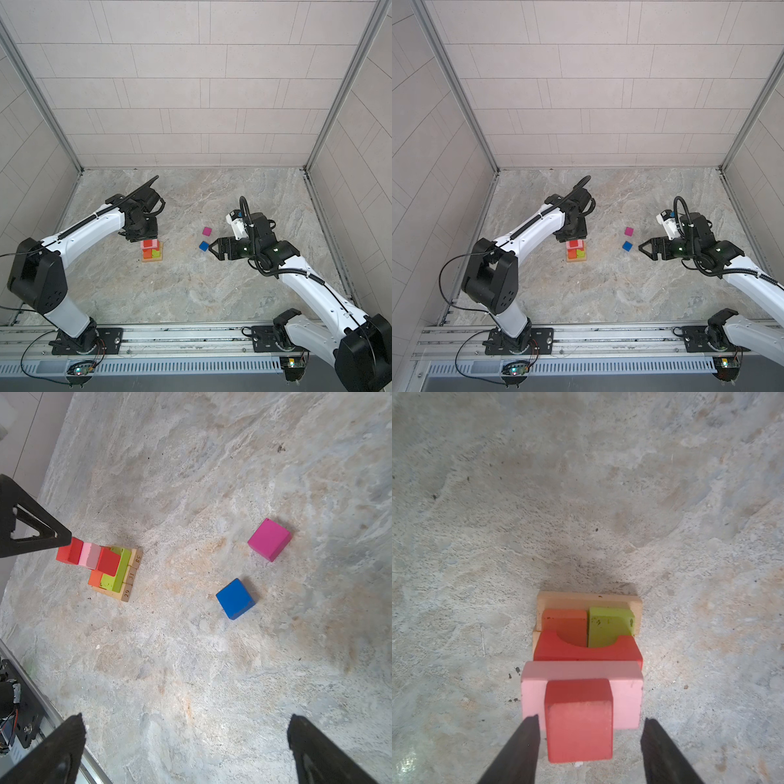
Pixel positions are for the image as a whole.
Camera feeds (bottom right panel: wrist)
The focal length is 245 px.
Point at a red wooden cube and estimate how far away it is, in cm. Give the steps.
Pixel: (578, 719)
Edges: (545, 722), (613, 720)
Size in the image = √((613 - 545)² + (722 - 720)²) = 68 px
Physical size ≈ 2.9 cm
Depth = focal length × physical size / size in the image = 245 × 2.9 / 68 = 10.4 cm
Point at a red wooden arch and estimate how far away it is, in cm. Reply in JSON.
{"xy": [586, 654], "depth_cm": 13.4}
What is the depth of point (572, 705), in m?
0.103
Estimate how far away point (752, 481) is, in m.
0.171
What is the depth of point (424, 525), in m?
0.165
